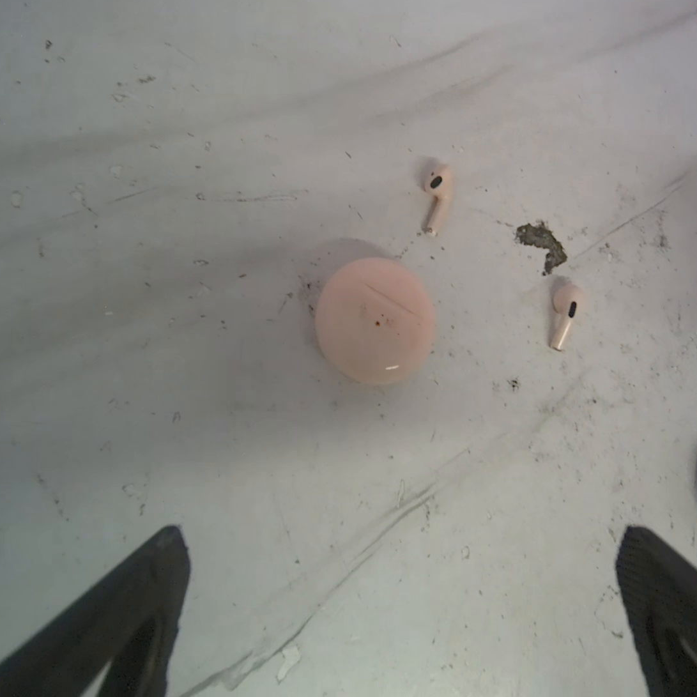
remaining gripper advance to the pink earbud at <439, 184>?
14.4 centimetres in the pointing direction.

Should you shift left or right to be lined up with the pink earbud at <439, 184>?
My answer: right.

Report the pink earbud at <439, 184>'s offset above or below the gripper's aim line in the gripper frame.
It's 4.5 centimetres up in the gripper's frame.

